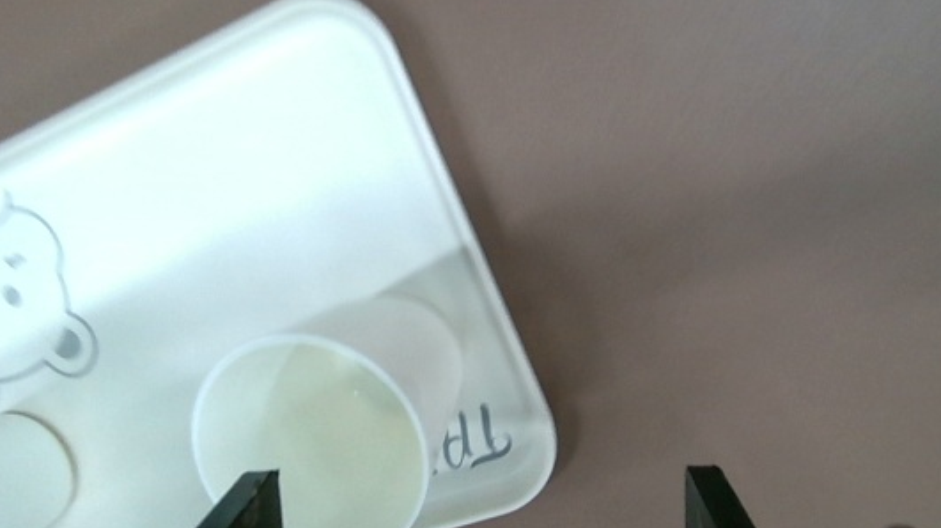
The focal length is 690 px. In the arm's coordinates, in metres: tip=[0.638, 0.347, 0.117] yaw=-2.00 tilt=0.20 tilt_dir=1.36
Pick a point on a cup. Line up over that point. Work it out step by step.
Cup: at (15, 465)
Spot straight below the gripper: (554, 333)
Gap right in the image ≈ -0.256 m
Gap up in the image ≈ -0.072 m
Image right, in the arm's axes = (cos(yaw), sin(yaw)) = (cos(-2.00), sin(-2.00)) = (-0.416, -0.909)
Image up, in the arm's axes = (-sin(yaw), cos(yaw)) = (0.909, -0.416)
Move = gap right × image right + gap up × image up = -0.256 × (-0.416, -0.909) + (-0.072) × (0.909, -0.416) = (0.041, 0.263) m
Target = tip + move = (0.638, 0.347) + (0.041, 0.263) = (0.679, 0.610) m
Length of the move = √(0.041² + 0.263²) = 0.266 m
Lined up already (within 0.02 m)? 0.266 ≥ 0.02, so no
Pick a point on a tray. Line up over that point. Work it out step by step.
Tray: at (250, 186)
Spot straight below the gripper: (554, 333)
Gap right in the image ≈ -0.124 m
Gap up in the image ≈ 0.060 m
Image right, in the arm's axes = (cos(yaw), sin(yaw)) = (cos(-2.00), sin(-2.00)) = (-0.416, -0.909)
Image up, in the arm's axes = (-sin(yaw), cos(yaw)) = (0.909, -0.416)
Move = gap right × image right + gap up × image up = -0.124 × (-0.416, -0.909) + 0.060 × (0.909, -0.416) = (0.106, 0.088) m
Target = tip + move = (0.638, 0.347) + (0.106, 0.088) = (0.744, 0.435) m
Length of the move = √(0.106² + 0.088²) = 0.138 m
Lined up already (within 0.02 m)? 0.138 ≥ 0.02, so no
